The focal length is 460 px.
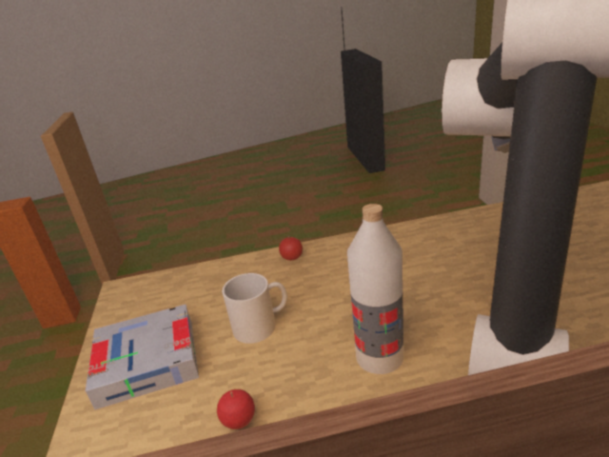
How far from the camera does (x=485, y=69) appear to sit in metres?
0.615

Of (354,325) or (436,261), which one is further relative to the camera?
(436,261)

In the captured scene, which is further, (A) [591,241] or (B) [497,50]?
(A) [591,241]

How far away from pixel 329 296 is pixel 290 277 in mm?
125

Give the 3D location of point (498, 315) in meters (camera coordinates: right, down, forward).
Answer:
(0.264, 0.119, 0.633)

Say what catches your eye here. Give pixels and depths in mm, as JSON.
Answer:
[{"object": "mug", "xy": [253, 311], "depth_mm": 897}, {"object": "bottle", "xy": [377, 294], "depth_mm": 738}, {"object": "box", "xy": [141, 356], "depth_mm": 865}]

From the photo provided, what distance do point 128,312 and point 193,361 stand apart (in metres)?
0.303

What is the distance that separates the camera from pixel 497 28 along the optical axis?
216.0cm

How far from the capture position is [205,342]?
3.125 ft

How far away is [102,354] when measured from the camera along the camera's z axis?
88.2 cm

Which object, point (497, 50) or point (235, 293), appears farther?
point (235, 293)

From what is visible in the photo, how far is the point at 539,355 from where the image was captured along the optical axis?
24.19 inches

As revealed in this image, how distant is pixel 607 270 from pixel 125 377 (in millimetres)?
1001

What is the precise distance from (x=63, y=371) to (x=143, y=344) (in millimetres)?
1181

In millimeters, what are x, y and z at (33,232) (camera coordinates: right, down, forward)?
(-1084, 17, 1859)

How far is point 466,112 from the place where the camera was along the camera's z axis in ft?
2.141

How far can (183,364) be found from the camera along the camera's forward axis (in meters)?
0.844

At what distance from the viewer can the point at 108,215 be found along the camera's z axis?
2433 mm
